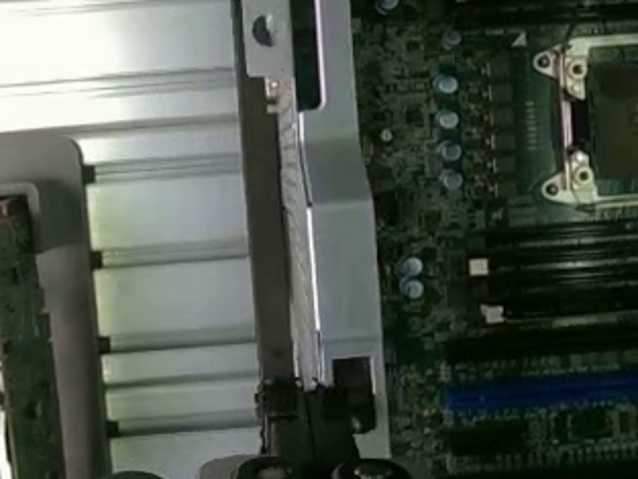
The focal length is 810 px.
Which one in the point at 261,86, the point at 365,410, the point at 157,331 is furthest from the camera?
the point at 157,331

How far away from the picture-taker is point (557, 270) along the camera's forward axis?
35.9 cm

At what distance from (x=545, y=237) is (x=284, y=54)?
18.7 cm

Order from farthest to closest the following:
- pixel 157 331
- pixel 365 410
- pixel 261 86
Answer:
1. pixel 157 331
2. pixel 261 86
3. pixel 365 410

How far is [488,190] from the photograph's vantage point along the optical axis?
354 millimetres

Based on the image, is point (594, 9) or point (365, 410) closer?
point (365, 410)

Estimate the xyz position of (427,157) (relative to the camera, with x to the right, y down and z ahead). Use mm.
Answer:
(46, -36, 351)

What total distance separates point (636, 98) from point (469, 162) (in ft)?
0.256

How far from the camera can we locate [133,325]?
36.8 centimetres

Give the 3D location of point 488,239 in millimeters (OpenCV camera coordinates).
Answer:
(72, -1, 354)

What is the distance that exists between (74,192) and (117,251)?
33 millimetres

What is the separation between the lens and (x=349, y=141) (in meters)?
0.214

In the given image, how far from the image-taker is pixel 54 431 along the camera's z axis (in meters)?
0.335

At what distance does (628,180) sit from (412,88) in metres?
0.103

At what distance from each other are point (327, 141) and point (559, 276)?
7.17 inches

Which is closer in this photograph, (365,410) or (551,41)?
(365,410)

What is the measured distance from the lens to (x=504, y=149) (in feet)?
1.148

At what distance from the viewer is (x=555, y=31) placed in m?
0.349

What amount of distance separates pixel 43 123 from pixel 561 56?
0.758ft

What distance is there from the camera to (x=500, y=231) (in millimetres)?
355

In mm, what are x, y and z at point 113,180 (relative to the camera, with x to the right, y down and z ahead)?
(-94, -27, 360)

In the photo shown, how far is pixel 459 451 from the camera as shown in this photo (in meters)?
0.366
